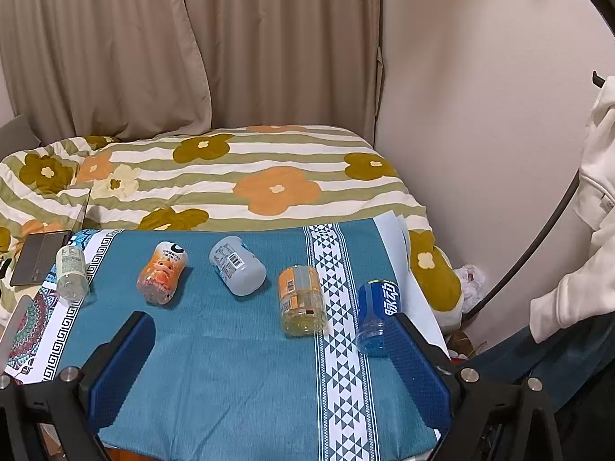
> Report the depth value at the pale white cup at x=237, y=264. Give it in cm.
about 38.3 centimeters
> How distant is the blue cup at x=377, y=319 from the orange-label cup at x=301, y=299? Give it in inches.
about 3.9 inches
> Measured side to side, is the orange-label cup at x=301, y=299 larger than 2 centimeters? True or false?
true
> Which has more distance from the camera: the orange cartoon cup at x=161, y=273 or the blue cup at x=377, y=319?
the orange cartoon cup
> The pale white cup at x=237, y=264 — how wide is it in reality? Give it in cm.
about 5.9 centimeters
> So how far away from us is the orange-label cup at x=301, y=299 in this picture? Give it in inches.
about 13.2 inches
